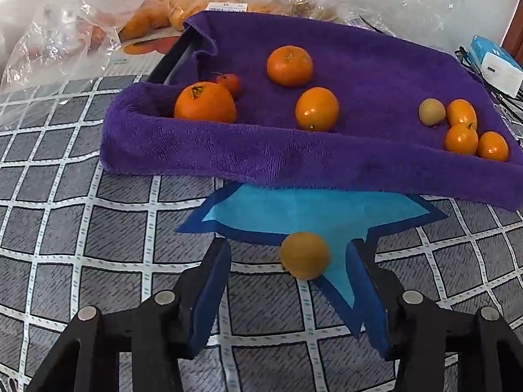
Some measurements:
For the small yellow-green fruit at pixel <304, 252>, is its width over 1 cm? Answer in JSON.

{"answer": true}

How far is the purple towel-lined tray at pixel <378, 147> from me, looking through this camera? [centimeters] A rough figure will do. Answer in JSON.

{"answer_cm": 16}

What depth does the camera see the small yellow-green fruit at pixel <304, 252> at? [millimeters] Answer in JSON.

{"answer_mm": 129}

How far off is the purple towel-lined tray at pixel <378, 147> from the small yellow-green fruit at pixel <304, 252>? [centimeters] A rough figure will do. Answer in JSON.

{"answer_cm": 8}

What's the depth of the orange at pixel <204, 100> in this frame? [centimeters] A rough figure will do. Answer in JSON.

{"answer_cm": 16}

